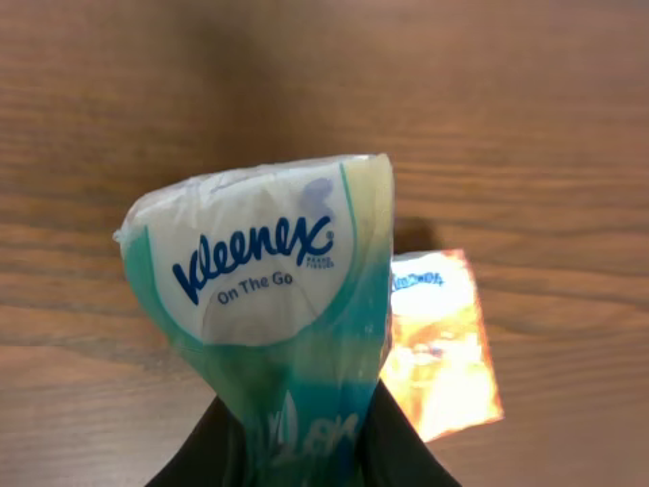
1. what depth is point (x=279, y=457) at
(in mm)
roughly 68 millimeters
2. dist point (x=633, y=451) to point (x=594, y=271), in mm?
roughly 95 millimeters
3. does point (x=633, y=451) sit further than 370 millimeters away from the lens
no
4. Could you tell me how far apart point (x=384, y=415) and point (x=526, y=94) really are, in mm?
roughly 241 millimeters
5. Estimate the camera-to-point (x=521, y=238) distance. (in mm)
roughly 240 millimeters
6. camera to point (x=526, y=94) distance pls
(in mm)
roughly 256 millimeters
